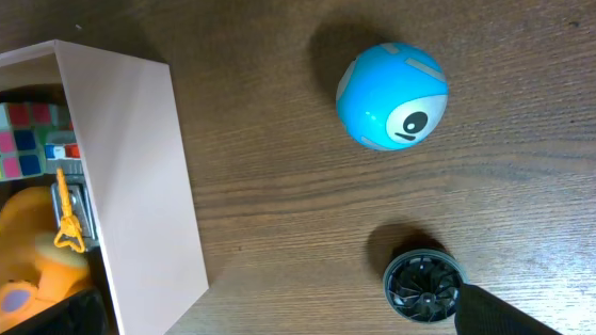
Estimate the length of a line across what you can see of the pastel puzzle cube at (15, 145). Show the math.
Real size: about 5.5 cm
Edges: (10, 103), (20, 178)
Apparent size = sqrt((20 - 10)^2 + (178 - 103)^2) = 76 px
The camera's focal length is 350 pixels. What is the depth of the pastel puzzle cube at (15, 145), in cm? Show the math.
Depth = focal length * real size / apparent size = 350 * 5.5 / 76 = 25.3 cm
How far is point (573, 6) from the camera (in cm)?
19.3
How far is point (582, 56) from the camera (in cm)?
19.6
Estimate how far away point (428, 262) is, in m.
0.220
